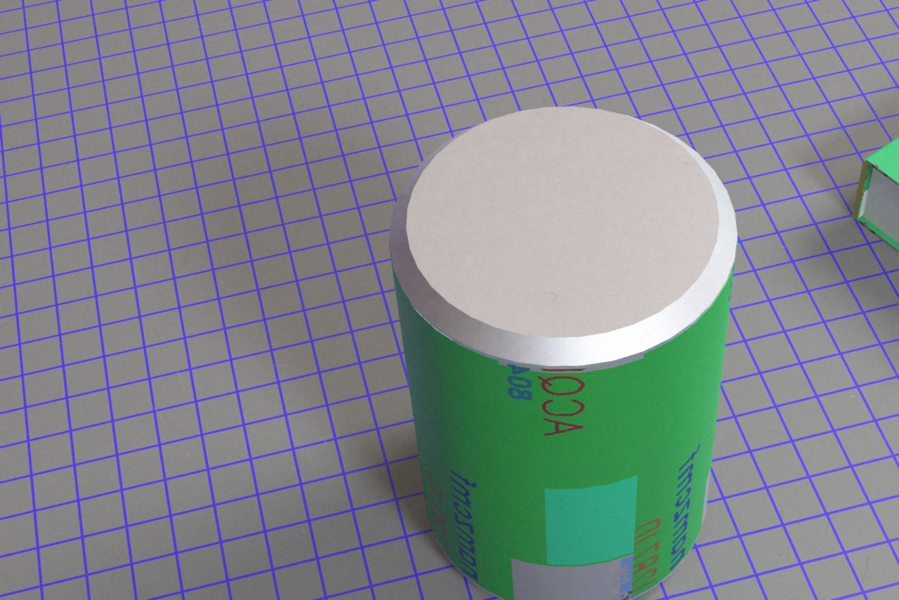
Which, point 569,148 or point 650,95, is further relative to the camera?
point 650,95

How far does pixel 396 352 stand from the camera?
1.483 ft

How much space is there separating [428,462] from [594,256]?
0.079 meters

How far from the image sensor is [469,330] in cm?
31.7

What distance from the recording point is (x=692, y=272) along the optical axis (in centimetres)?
32.1

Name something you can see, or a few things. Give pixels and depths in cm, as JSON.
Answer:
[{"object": "can", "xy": [565, 348], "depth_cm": 31.3}]

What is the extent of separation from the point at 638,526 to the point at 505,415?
56mm

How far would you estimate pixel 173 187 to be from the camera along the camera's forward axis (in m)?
0.500

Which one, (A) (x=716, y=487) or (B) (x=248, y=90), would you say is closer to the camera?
(A) (x=716, y=487)

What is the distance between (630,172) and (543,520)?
3.23 inches

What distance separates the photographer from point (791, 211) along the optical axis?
18.76 inches

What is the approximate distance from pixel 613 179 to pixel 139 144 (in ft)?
0.731

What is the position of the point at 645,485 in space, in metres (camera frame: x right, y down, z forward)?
(0.044, 0.042, 0.354)

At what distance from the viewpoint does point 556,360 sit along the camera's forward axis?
12.32 inches

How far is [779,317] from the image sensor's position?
45.1cm

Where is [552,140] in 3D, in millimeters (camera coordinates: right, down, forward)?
(23, -35, 347)

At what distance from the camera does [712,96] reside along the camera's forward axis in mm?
510

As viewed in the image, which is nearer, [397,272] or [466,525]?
[397,272]
